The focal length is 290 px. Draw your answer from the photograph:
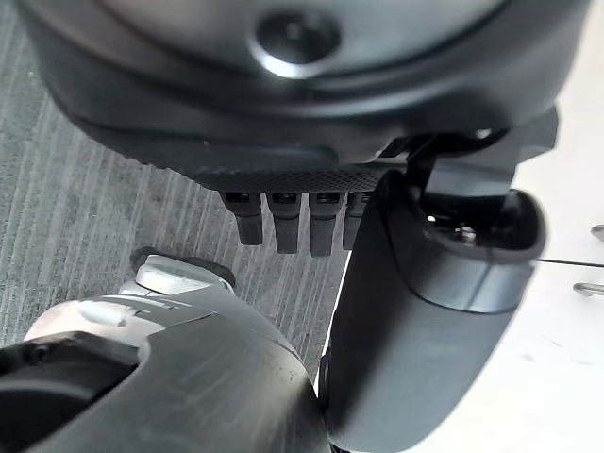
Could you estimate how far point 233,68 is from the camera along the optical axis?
0.046 metres

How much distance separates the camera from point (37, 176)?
1.465 feet

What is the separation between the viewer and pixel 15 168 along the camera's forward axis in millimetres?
434

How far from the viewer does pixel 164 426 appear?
0.049m

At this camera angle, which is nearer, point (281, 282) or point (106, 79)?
point (106, 79)

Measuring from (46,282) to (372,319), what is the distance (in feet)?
1.996

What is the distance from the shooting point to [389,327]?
61 millimetres

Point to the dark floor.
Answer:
(86, 209)

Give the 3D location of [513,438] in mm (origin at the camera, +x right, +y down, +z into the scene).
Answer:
(225, 226, 326)

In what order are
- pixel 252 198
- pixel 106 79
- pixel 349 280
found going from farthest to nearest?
1. pixel 252 198
2. pixel 349 280
3. pixel 106 79

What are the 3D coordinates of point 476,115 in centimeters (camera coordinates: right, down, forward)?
(2.9, -2.2, 5.1)

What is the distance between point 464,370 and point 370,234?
0.119 ft

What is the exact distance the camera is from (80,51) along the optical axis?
0.139 feet

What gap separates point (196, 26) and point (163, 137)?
0.072 feet

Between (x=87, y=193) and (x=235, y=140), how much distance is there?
559 millimetres

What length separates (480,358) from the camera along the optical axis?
0.201ft

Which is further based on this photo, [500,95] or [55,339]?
[55,339]

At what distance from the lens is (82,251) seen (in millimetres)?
483
